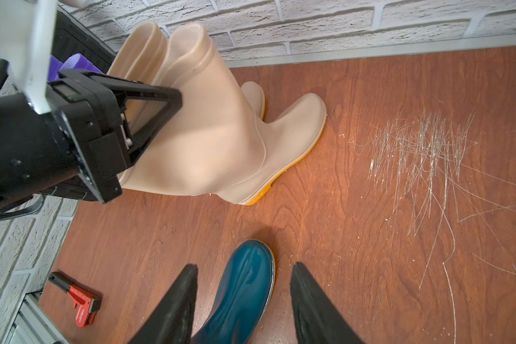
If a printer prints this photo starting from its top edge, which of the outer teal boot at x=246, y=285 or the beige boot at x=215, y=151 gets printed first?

the beige boot

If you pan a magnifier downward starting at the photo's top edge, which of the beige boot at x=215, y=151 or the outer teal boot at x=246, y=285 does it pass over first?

the beige boot

